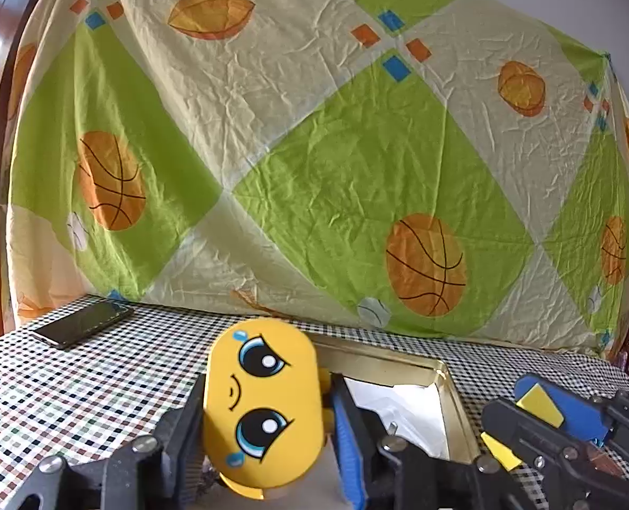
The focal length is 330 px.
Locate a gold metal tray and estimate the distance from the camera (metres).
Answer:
[449, 393], 0.273 metres

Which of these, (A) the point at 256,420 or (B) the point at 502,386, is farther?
(B) the point at 502,386

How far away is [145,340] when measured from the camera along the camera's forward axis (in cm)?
35.9

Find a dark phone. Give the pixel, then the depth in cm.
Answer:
(84, 324), 34.7 cm

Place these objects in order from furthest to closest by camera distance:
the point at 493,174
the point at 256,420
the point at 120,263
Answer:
1. the point at 493,174
2. the point at 120,263
3. the point at 256,420

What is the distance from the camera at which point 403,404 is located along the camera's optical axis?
30.9 centimetres

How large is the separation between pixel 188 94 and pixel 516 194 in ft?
1.822

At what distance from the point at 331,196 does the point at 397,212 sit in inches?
4.00

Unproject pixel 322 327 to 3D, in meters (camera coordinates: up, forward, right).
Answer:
(-0.114, 0.503, 0.013)

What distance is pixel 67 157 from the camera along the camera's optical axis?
0.406 m

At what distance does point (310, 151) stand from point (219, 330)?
28.7 centimetres

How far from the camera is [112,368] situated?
278 millimetres

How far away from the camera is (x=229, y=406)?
88 mm

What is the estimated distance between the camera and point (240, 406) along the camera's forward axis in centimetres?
8.9

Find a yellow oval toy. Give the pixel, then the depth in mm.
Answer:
(261, 406), 90 mm

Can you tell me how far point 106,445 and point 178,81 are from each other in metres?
0.476

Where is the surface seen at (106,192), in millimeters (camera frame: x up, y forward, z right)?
(108, 417, -312)

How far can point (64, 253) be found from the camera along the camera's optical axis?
44.5 cm

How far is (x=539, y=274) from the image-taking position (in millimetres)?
508
